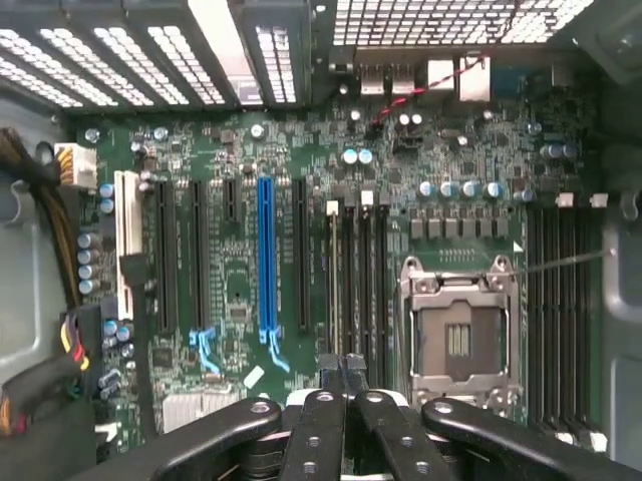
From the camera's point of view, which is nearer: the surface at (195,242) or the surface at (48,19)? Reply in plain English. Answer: The surface at (48,19), it seems.
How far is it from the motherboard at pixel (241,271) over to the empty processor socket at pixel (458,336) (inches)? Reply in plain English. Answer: Around 5.6 inches, point to point.
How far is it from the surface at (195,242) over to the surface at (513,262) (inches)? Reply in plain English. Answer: approx 7.8 inches
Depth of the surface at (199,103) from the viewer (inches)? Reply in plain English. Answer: Estimated at 9.1 inches.
